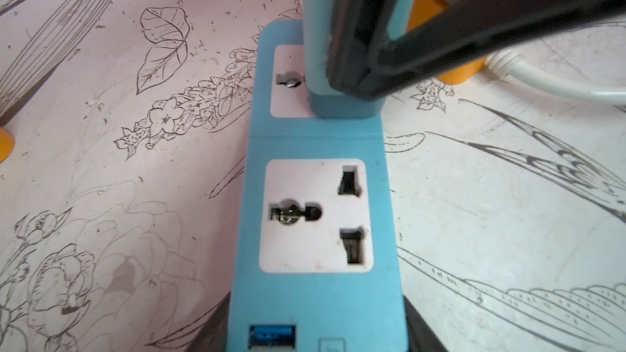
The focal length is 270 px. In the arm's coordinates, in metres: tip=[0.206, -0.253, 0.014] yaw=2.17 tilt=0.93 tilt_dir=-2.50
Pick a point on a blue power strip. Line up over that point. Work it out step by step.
Blue power strip: pixel (315, 327)
Going straight down, the gripper lands at: (319, 307)
Offset right in the picture ≈ 0.001 m
Offset up in the picture ≈ -0.003 m
Picture right, in the arm's axes = (cos(yaw), sin(yaw)) = (cos(2.17), sin(2.17)) = (-0.564, 0.826)
Picture up, in the arm's axes = (-sin(yaw), cos(yaw)) = (-0.826, -0.564)
Move = offset right × picture right + offset up × picture up = 0.001 × (-0.564, 0.826) + (-0.003) × (-0.826, -0.564) = (0.002, 0.003) m
Target = tip + move = (0.206, -0.253) + (0.002, 0.003) = (0.208, -0.250) m
Length of the move = √(0.002² + 0.003²) = 0.004 m
Lined up already (within 0.02 m)? 0.004 < 0.02, so yes
